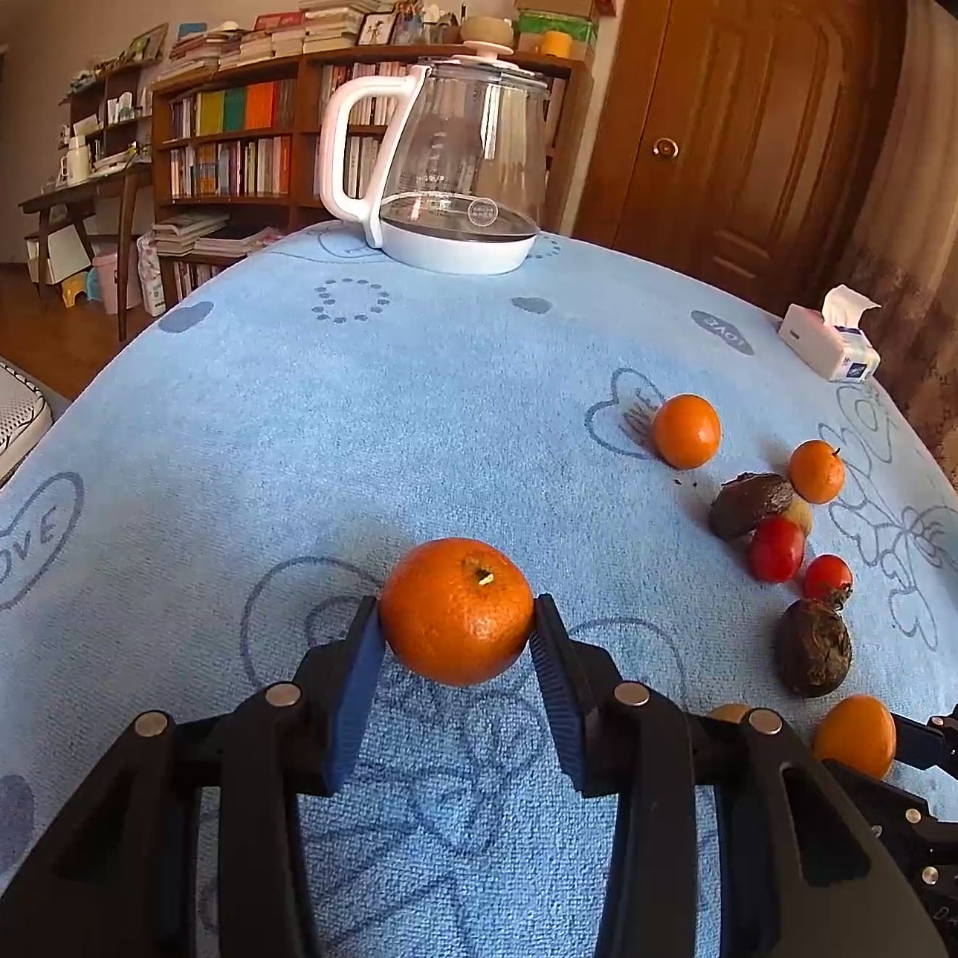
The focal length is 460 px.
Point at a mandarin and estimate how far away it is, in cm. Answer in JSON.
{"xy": [456, 610], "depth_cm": 10.1}
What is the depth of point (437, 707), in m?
0.12
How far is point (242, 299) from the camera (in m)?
0.25
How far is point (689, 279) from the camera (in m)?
0.46
